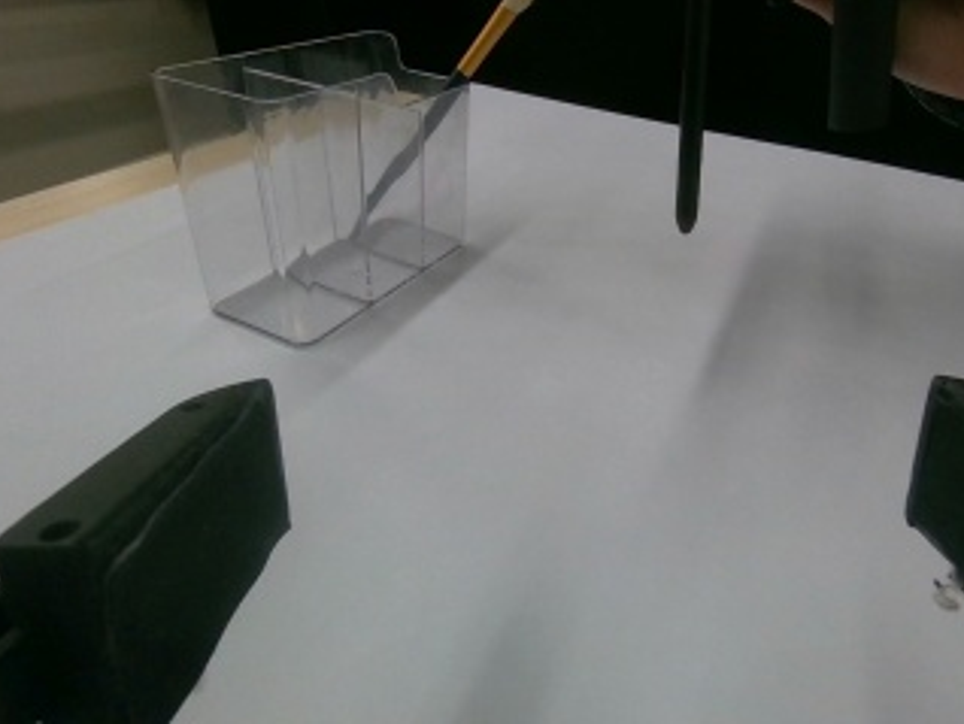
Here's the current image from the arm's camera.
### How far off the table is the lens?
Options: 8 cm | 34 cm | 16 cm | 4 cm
16 cm

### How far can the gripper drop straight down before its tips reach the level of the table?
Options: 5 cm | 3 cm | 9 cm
9 cm

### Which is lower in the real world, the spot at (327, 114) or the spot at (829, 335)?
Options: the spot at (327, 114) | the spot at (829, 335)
the spot at (829, 335)

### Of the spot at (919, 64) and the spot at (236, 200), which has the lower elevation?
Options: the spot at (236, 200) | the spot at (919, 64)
the spot at (236, 200)

